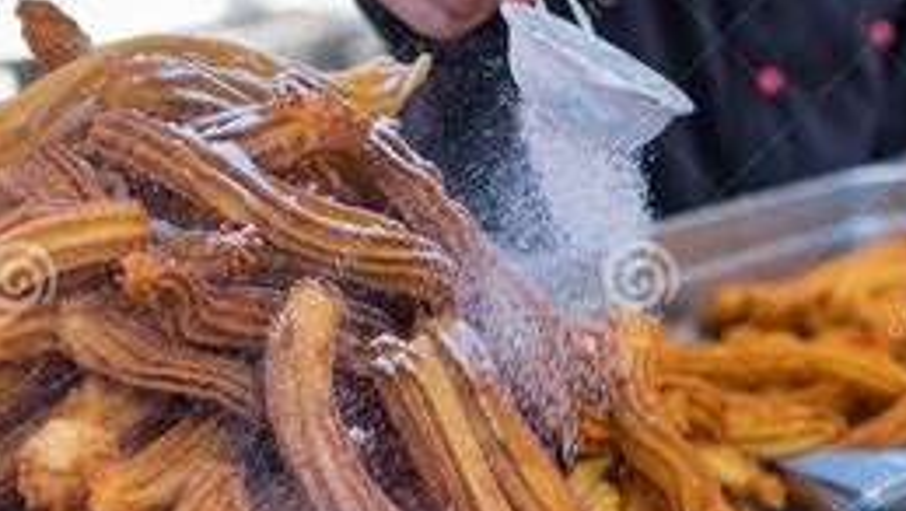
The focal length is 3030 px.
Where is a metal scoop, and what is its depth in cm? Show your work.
Pixel: (585, 75)
Edge pixels: (501, 8), (659, 131)
Apparent size = √((659 - 501)² + (131 - 8)²) = 200 px
Actual size ≈ 6.4 cm
Distance = focal length × actual size / apparent size = 3030 × 6.4 / 200 = 97.0 cm
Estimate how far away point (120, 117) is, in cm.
89.9
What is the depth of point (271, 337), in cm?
88.3
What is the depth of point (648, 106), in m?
0.985
